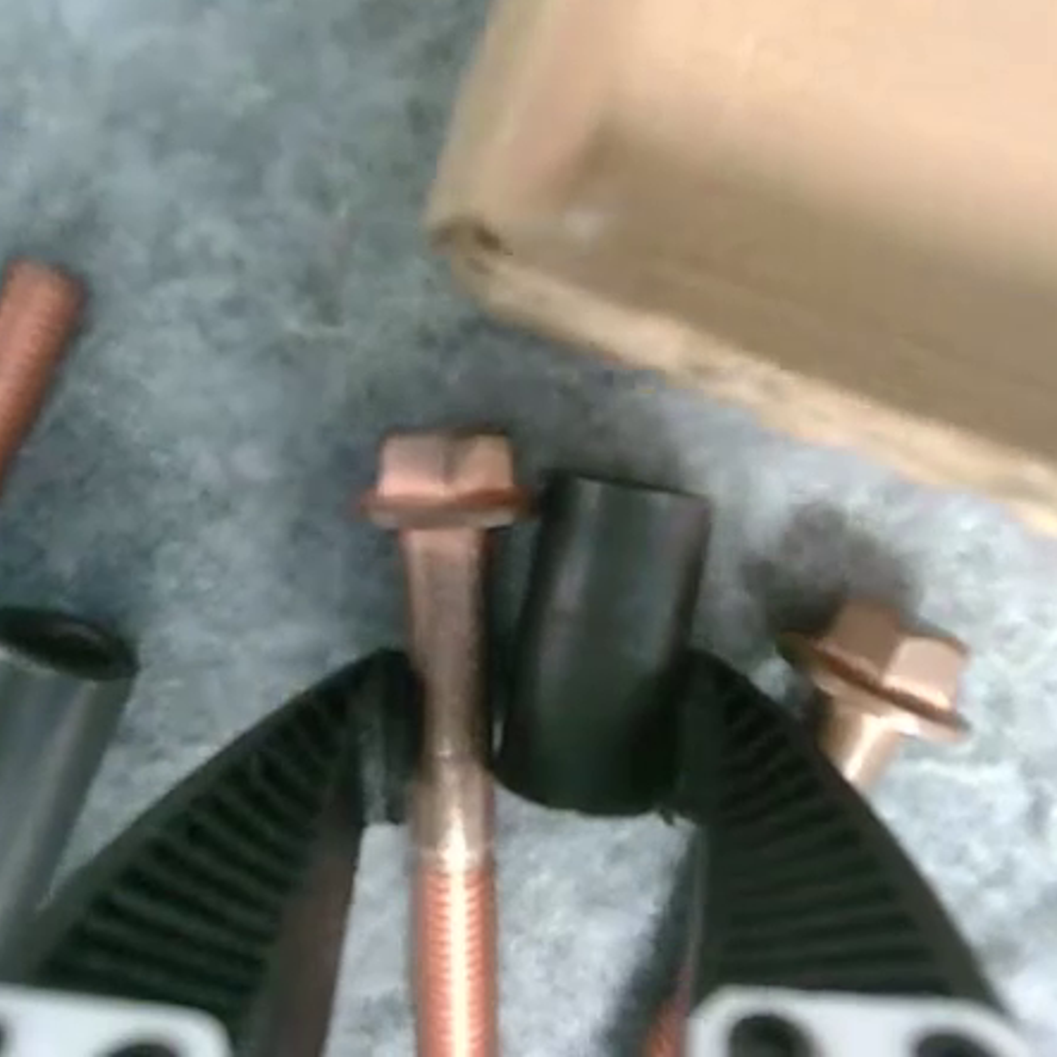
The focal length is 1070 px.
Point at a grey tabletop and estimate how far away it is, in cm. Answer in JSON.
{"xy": [192, 56], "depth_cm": 12.1}
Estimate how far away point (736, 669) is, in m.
0.122
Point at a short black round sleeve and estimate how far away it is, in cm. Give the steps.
Pixel: (600, 631)
Edge pixels: (572, 809), (625, 479)
Span in pixels = √((625 − 572)² + (809 − 479)²) = 334 px
Real span ≈ 3.5 cm
Distance from the camera = focal length × real span / span in pixels = 1070 × 3.5 / 334 = 11.2 cm
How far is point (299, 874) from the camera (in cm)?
9.1
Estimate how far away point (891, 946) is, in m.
0.082
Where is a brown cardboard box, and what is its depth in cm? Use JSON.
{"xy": [905, 177], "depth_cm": 11.7}
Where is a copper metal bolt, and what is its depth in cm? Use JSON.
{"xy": [440, 726], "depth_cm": 11.7}
